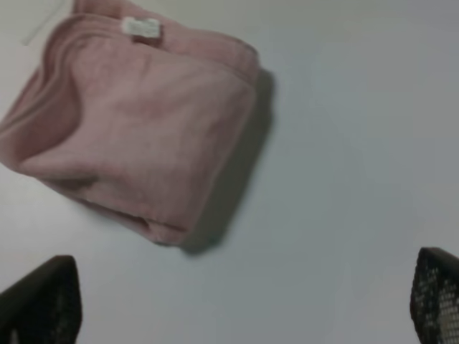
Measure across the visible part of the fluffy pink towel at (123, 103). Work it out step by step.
Actual size ~ 17.3 cm
Endpoints: (42, 62), (227, 156)
Apparent size = sqrt((227 - 42)**2 + (156 - 62)**2) = 208 px
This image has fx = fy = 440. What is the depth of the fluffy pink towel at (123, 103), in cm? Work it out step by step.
Distance from the camera = focal length * actual size / apparent size = 440 * 17.3 / 208 = 36.6 cm
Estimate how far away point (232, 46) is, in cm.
37.2
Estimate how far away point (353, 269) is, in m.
0.355
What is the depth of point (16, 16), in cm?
45.6
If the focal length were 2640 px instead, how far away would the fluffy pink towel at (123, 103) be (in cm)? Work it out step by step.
Distance from the camera = focal length * actual size / apparent size = 2640 * 17.3 / 208 = 219.6 cm
